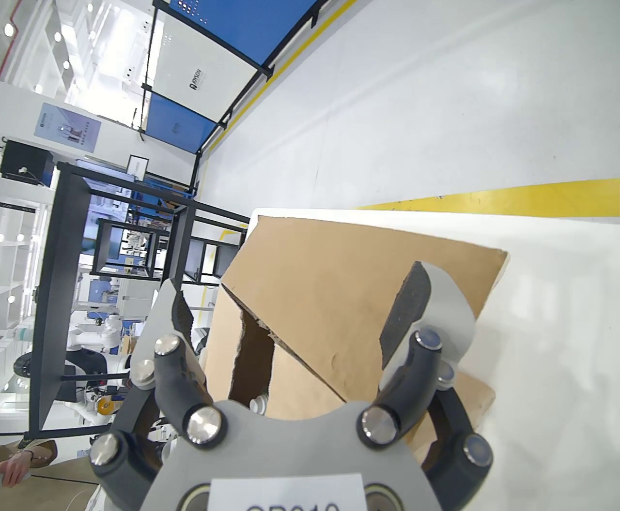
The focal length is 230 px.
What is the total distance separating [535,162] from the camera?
26.60 inches

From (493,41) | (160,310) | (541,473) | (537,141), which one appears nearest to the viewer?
(160,310)

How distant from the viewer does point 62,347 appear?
75.9 centimetres

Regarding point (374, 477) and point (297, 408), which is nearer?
point (374, 477)

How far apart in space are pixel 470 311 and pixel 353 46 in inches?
80.77

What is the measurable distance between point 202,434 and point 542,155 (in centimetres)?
102.7

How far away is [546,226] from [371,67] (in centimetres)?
159.4

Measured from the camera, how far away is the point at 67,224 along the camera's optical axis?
0.625m

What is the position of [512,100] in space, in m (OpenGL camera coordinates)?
(0.717, 0.536, -0.750)

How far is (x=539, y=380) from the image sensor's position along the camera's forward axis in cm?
18.1

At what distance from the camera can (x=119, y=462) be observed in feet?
0.180

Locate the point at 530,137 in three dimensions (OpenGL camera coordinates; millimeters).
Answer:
(719, 375, -696)

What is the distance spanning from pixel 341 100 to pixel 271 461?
71.17 inches

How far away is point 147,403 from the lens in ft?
0.235

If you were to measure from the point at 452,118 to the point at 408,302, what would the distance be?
114.6 centimetres

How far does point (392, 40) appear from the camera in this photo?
124.5cm

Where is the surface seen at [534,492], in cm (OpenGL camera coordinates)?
(18.7, -19.4, -16.4)

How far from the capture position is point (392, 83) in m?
1.194

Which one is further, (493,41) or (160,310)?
(493,41)

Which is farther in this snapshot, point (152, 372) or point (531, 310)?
point (531, 310)

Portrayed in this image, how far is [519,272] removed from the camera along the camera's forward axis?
20.6 cm

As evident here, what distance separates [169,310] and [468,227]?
0.281m

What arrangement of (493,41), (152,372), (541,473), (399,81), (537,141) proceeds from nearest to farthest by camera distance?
(152,372) → (541,473) → (537,141) → (493,41) → (399,81)
